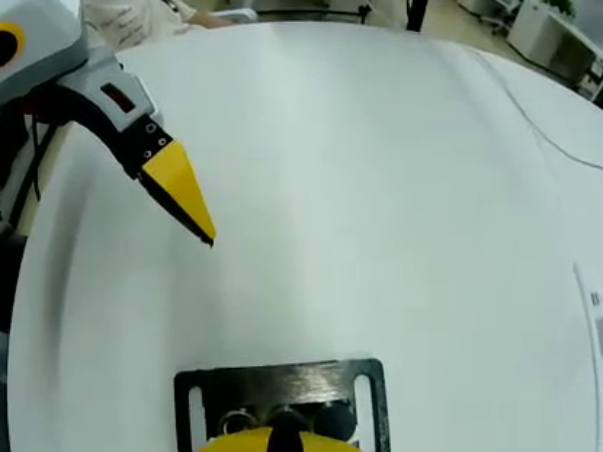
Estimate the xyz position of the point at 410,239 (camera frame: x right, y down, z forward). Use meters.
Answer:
(0.086, 0.008, 0.233)

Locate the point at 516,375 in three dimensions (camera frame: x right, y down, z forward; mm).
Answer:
(176, 107, 180)

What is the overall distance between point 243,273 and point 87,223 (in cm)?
15.7

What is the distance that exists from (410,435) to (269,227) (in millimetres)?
181

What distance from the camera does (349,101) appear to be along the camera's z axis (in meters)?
0.317

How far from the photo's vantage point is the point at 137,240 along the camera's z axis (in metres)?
0.222

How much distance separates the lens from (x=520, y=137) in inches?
12.82

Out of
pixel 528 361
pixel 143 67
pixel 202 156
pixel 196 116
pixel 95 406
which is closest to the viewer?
pixel 95 406

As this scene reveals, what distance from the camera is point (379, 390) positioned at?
0.171 m

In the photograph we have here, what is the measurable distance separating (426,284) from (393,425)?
0.104 meters

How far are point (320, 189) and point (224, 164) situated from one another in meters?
0.086

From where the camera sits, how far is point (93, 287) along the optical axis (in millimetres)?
201

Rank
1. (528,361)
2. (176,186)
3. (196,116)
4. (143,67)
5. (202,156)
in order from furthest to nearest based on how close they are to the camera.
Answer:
(143,67) > (196,116) > (202,156) > (528,361) > (176,186)

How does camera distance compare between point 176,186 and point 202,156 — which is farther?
point 202,156

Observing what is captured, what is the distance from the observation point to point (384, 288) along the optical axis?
0.695 ft

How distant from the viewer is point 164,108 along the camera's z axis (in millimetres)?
308

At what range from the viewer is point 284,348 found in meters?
0.187

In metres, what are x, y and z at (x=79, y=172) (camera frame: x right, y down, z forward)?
(-0.230, -0.068, 0.262)

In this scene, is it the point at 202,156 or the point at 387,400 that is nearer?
the point at 387,400

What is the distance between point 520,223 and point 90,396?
404mm

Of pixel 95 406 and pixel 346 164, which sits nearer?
pixel 95 406

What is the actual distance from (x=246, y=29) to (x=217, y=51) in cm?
8.4

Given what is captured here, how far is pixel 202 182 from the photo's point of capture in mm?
252
